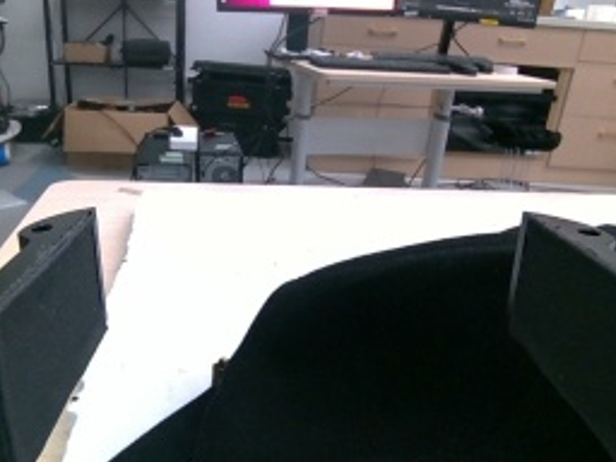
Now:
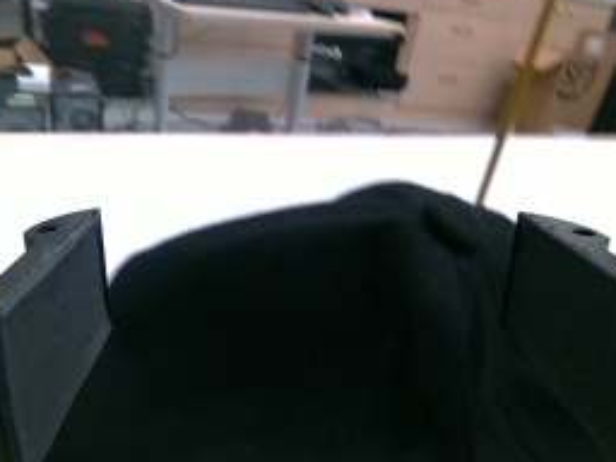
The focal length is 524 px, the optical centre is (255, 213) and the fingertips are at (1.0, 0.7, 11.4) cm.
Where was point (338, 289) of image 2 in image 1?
[492, 321]
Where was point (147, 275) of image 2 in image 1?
[298, 299]
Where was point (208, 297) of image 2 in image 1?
[359, 321]
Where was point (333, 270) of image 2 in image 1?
[487, 301]
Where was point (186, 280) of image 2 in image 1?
[338, 304]
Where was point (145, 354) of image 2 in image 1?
[297, 374]
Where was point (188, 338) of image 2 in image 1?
[339, 360]
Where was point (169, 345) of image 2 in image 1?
[320, 366]
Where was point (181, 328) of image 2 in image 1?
[332, 350]
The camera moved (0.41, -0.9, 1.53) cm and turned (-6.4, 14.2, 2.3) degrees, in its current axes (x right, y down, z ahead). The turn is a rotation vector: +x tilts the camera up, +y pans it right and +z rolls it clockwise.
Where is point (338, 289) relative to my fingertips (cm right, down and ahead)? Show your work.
In image 1: (492, 321)
Lens distortion: small
Without the rotation = (492, 321) rotated by (6.4, -14.2, -2.3) degrees = (349, 249)
Disparity in y = 249 - 289 = -40 px
Pixels from centre = 249 - 213 = 36 px
Depth = (focal length * move down - pixels from centre * move ahead) / disparity = (524 * (-0.9) - 36 * 1.53) / (-40) = (-471.6 - 55.08) / (-40) = -526.68 / (-40) = 13.2 cm
Right of the camera = (x - centre x) * depth / focal length = (338 - 255) * 13.2 / 524 = 2.1 cm
Down from the camera = (y - centre y) * depth / focal length = (289 - 213) * 13.2 / 524 = 1.9 cm
From the fingertips = (right, down, depth) - fingertips = (2.1, 1.9, 13.2) - (1.0, 0.7, 11.4) = (1.1, 1.2, 1.8) cm
Is that point where the fingertips would close? maybe
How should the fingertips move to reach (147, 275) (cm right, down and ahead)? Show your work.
In image 1: (298, 299)
Lens distortion: small
Without the rotation = (298, 299) rotated by (6.4, -14.2, -2.3) degrees = (170, 241)
Disparity in y = 241 - 275 = -34 px
Pixels from centre = 241 - 213 = 28 px
Depth = (focal length * move down - pixels from centre * move ahead) / disparity = (524 * (-0.9) - 28 * 1.53) / (-34) = (-471.6 - 42.84) / (-34) = -514.44 / (-34) = 15.1 cm
Right of the camera = (x - centre x) * depth / focal length = (147 - 255) * 15.1 / 524 = -3.1 cm
Down from the camera = (y - centre y) * depth / focal length = (275 - 213) * 15.1 / 524 = 1.8 cm
From the fingertips = (right, down, depth) - fingertips = (-3.1, 1.8, 15.1) - (1.0, 0.7, 11.4) = (-4.1, 1.1, 3.7) cm
Is that point where the fingertips would close? no
